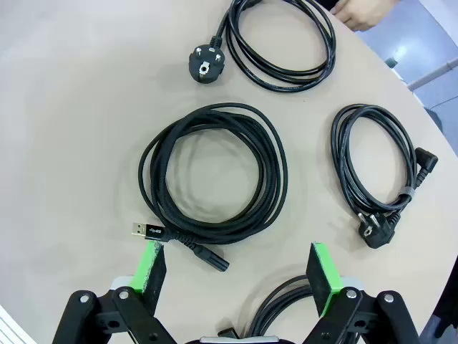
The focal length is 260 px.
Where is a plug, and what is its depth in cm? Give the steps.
Pixel: (207, 57)
Endpoints: (188, 63), (224, 57)
Apparent size = sqrt((224 - 188)^2 + (63 - 57)^2) = 36 px
Physical size: about 3.4 cm
Depth = focal length * physical size / apparent size = 260 * 3.4 / 36 = 24.6 cm
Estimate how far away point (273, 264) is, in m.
0.26
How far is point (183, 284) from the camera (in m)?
0.24
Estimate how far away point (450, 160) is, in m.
0.33
